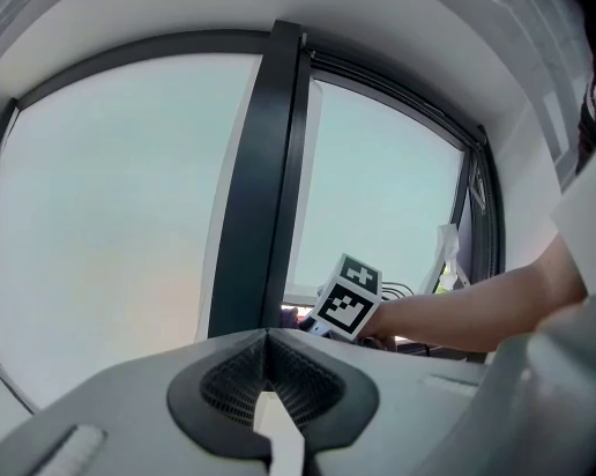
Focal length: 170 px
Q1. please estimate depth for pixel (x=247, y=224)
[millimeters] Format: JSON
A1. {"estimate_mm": 250}

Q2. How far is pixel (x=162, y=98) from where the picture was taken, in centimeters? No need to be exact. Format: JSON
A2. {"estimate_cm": 35}

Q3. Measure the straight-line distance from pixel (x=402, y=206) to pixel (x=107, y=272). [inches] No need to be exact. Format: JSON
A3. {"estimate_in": 41}

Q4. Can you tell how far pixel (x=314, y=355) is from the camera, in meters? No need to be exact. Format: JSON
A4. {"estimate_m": 0.07}

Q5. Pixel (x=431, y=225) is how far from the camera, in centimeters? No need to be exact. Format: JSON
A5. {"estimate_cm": 69}

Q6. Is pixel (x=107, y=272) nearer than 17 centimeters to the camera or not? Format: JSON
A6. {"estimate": false}

